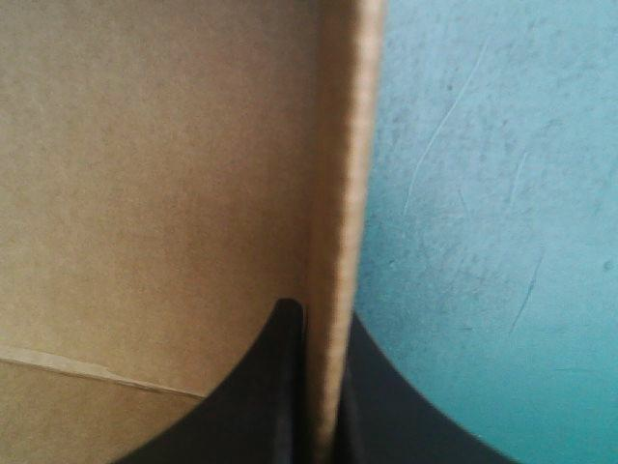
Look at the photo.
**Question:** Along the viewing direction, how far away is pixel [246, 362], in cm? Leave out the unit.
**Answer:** 8.8

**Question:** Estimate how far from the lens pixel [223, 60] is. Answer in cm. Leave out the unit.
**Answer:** 16.1

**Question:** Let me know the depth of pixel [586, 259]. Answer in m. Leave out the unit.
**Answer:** 0.234

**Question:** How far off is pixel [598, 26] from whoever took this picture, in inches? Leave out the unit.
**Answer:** 9.0

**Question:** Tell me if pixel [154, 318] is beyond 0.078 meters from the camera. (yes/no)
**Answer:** Yes

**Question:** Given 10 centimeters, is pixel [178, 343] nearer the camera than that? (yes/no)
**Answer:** No

